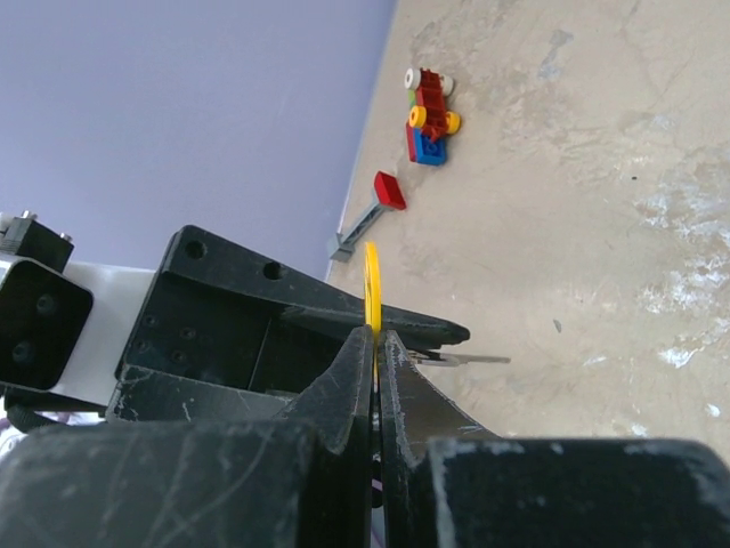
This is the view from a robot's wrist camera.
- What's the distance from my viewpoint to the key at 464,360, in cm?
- approximately 55.2 centimetres
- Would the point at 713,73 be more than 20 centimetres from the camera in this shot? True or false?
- true
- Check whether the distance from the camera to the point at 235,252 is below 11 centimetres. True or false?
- false
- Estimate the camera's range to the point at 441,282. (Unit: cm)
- approximately 62.3 centimetres
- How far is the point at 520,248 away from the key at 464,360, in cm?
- approximately 13.9 centimetres
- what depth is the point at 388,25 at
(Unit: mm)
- approximately 885 millimetres
